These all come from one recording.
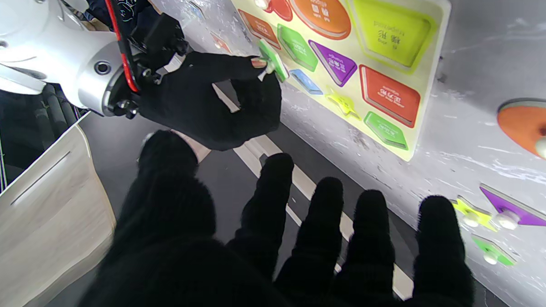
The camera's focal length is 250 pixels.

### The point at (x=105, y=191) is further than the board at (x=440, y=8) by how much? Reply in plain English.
Around 72.7 cm deeper.

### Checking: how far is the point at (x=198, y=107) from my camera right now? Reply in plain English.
22.8 cm, roughly.

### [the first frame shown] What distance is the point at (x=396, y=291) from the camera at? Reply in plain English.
Approximately 47.7 cm.

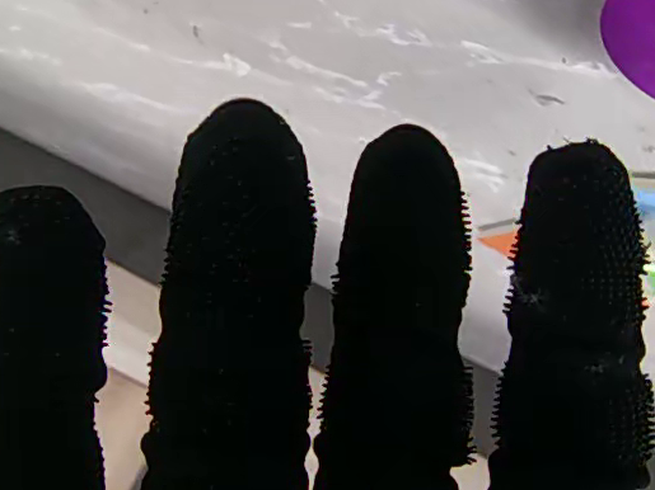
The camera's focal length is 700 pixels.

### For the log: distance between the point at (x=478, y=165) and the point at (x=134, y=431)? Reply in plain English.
I get 37.4 cm.

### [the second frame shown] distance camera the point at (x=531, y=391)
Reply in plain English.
The depth is 9.9 cm.

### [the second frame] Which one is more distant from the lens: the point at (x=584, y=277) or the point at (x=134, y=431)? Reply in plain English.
I'd go with the point at (x=134, y=431).

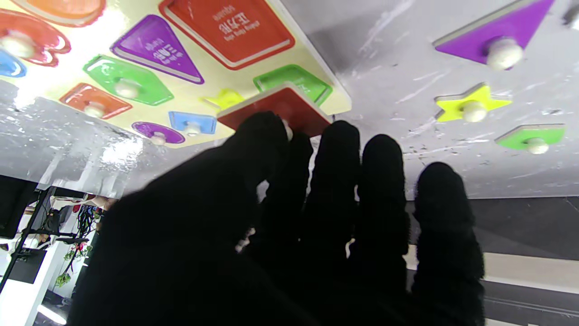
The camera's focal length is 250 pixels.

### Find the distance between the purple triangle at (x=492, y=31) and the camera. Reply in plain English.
10.9 cm from the camera.

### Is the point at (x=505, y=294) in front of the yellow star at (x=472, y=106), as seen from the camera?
no

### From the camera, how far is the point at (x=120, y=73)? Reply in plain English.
Somewhere near 16.2 cm.

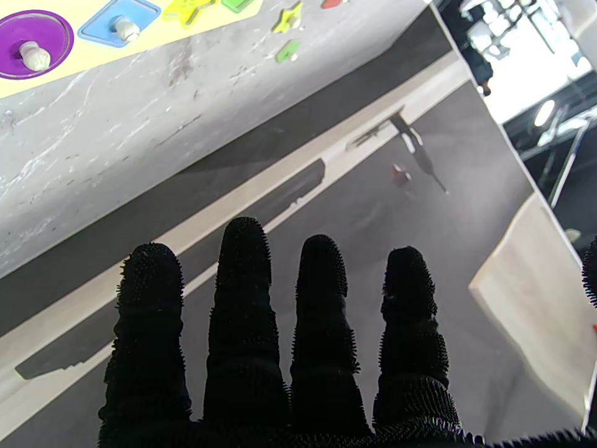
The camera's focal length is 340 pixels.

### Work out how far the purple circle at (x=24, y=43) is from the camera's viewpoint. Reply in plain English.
It's about 19.6 cm away.

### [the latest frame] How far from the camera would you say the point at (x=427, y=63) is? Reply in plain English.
The camera is 100.9 cm from the point at (x=427, y=63).

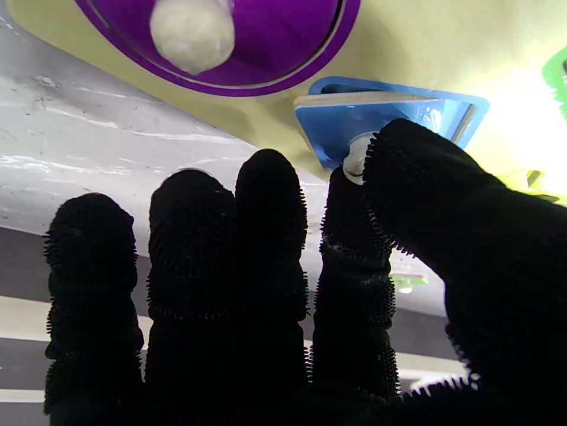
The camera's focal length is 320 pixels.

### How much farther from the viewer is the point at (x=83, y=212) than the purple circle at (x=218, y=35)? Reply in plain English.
Approximately 3.3 cm.

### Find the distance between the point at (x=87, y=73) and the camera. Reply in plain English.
About 8.2 cm from the camera.

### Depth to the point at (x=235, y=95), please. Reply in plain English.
7.9 cm.

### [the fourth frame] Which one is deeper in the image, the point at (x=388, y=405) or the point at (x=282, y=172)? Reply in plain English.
Looks like the point at (x=282, y=172).

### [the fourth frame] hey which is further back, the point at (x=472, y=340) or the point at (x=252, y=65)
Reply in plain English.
The point at (x=472, y=340) is more distant.

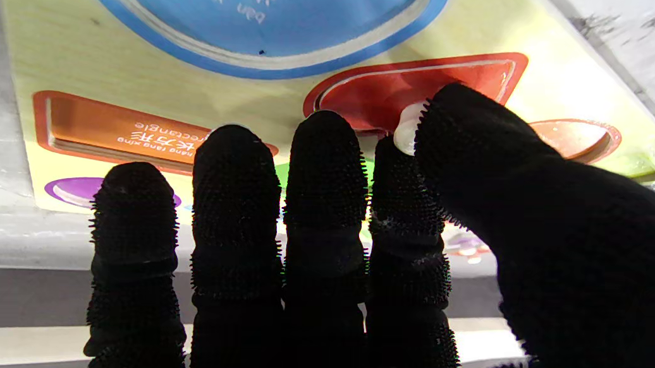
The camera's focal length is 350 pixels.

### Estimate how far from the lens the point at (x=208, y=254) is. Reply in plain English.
It's about 8.9 cm away.

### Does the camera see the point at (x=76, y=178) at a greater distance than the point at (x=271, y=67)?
yes

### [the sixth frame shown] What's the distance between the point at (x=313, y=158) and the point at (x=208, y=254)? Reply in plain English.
Best guess: 3.8 cm.

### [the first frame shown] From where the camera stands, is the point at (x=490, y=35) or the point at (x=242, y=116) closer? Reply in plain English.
the point at (x=490, y=35)

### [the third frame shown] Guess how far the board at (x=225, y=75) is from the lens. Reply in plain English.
15.3 cm from the camera.

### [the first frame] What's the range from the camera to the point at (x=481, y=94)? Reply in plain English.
I'd say 12.2 cm.

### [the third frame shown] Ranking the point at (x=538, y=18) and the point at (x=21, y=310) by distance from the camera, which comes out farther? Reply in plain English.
That would be the point at (x=21, y=310).

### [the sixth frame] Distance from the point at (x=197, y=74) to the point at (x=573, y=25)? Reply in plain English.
7.9 cm

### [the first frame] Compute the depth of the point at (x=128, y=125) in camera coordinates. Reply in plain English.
It's 95.4 cm away.

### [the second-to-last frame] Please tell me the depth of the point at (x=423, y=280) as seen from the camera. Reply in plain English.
That's 34.0 cm.

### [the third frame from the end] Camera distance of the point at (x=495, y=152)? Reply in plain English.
105.5 cm or so.

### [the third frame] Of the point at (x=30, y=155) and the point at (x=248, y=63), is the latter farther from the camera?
no

